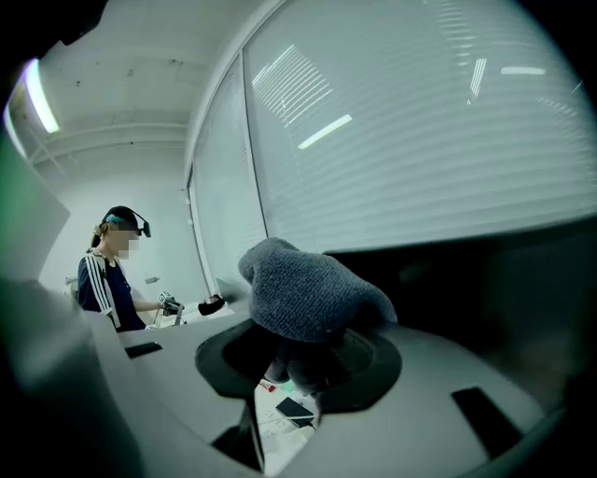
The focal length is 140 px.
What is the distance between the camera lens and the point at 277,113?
35.7 centimetres

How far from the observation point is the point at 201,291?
6.585ft

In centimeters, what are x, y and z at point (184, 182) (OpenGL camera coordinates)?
(-202.7, 95.0, -197.7)

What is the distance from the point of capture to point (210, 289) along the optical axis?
79.80 inches

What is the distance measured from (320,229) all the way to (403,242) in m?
0.182

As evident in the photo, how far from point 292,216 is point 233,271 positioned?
1.998ft

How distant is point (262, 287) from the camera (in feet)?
0.219

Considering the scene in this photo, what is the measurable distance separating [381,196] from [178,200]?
9.239 feet

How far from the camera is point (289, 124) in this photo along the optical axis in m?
0.336

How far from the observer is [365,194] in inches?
9.92

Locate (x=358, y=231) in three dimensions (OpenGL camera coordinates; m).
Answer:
(0.121, 0.011, -0.275)

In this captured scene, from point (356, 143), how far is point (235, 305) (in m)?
1.046

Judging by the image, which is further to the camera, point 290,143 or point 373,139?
point 290,143

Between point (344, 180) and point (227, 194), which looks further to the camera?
point (227, 194)

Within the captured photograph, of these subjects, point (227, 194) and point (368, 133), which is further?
point (227, 194)

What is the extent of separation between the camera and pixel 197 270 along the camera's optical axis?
2.012 meters

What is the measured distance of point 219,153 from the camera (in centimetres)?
70.1
